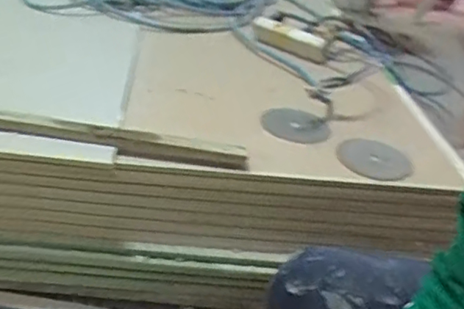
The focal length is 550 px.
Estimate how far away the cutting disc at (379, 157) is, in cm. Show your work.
Edges: (337, 147), (412, 172)
Physical size: about 10.1 cm
Size in the image = sqrt((412 - 337)^2 + (172 - 147)^2) = 79 px
Depth = focal length * physical size / size in the image = 550 * 10.1 / 79 = 70.3 cm
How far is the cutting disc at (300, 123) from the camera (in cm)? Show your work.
Edges: (260, 118), (330, 133)
Physical size: about 9.9 cm
Size in the image = sqrt((330 - 260)^2 + (133 - 118)^2) = 72 px
Depth = focal length * physical size / size in the image = 550 * 9.9 / 72 = 75.6 cm
